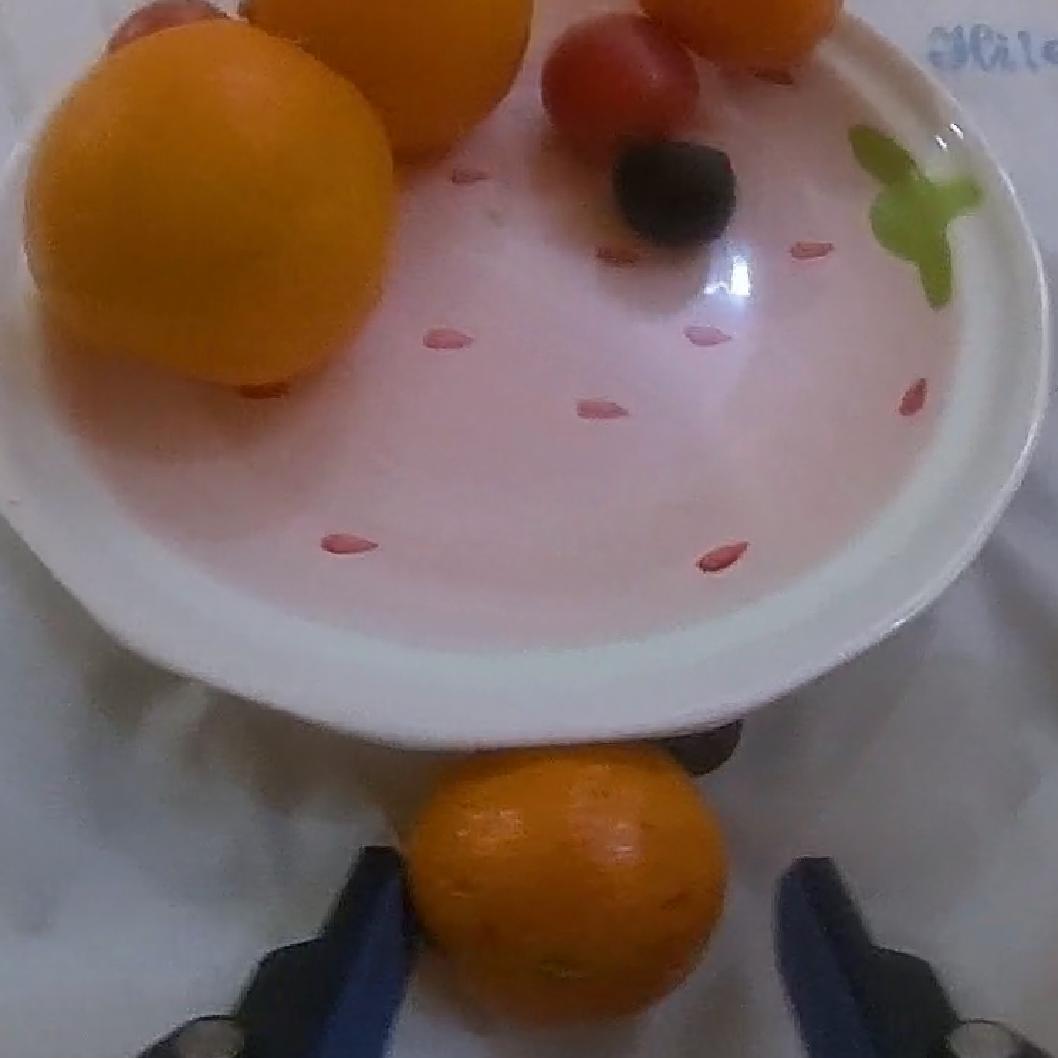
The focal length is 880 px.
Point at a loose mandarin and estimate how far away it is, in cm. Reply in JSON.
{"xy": [568, 901], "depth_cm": 10.3}
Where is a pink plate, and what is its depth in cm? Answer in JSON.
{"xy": [967, 531], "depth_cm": 12.2}
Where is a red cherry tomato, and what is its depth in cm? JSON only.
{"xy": [621, 80], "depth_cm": 14.3}
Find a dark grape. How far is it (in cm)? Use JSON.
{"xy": [675, 191], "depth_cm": 14.6}
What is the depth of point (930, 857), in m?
0.138
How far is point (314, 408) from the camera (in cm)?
14.0
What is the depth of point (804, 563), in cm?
12.9
